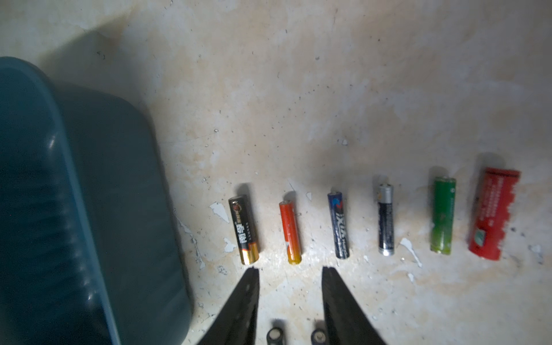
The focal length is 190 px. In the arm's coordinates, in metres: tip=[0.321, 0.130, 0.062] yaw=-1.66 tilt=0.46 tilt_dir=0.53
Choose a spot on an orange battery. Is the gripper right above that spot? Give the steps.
Orange battery: at (286, 205)
Going straight down, the gripper lands at: (308, 235)
Error right in the image ≈ -0.015 m
Error up in the image ≈ 0.023 m
Image right, in the arm's axes = (cos(yaw), sin(yaw)) = (cos(-1.66), sin(-1.66)) = (-0.089, -0.996)
Image up, in the arm's axes = (-sin(yaw), cos(yaw)) = (0.996, -0.089)
Move = error right × image right + error up × image up = -0.015 × (-0.089, -0.996) + 0.023 × (0.996, -0.089) = (0.024, 0.013) m
New position = tip + move = (0.321, 0.130) + (0.024, 0.013) = (0.345, 0.143) m
Length of the move = √(0.024² + 0.013²) = 0.027 m
Lined up (within 0.02 m)? 0.027 ≥ 0.02, so no
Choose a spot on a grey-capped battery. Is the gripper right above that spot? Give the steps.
Grey-capped battery: at (386, 188)
Going straight down, the gripper lands at: (308, 235)
Error right in the image ≈ 0.049 m
Error up in the image ≈ 0.038 m
Image right, in the arm's axes = (cos(yaw), sin(yaw)) = (cos(-1.66), sin(-1.66)) = (-0.089, -0.996)
Image up, in the arm's axes = (-sin(yaw), cos(yaw)) = (0.996, -0.089)
Move = error right × image right + error up × image up = 0.049 × (-0.089, -0.996) + 0.038 × (0.996, -0.089) = (0.033, -0.052) m
New position = tip + move = (0.321, 0.130) + (0.033, -0.052) = (0.354, 0.078) m
Length of the move = √(0.033² + (-0.052)²) = 0.062 m
Lined up (within 0.02 m)? 0.062 ≥ 0.02, so no
